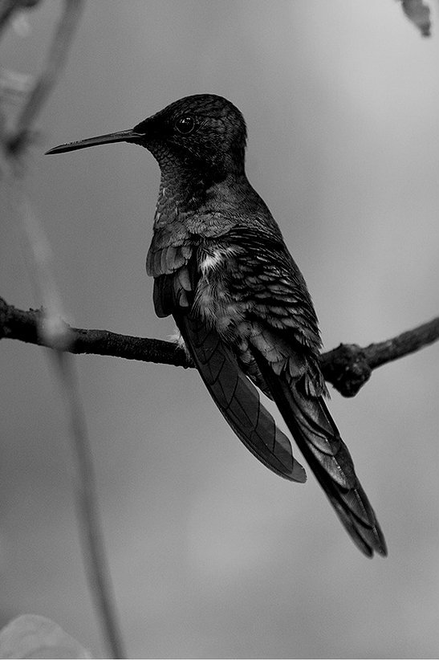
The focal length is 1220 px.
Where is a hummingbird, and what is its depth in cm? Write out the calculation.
Pixel: (240, 299)
Endpoints: (163, 110), (365, 553)
Size in pixels = sqrt((365 - 163)^2 + (553 - 110)^2) = 487 px
True size: about 8.8 cm
Depth = focal length * true size / size in pixels = 1220 * 8.8 / 487 = 22.0 cm
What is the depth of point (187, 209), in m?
0.234
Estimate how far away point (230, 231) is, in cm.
22.8
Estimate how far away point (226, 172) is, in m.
0.232
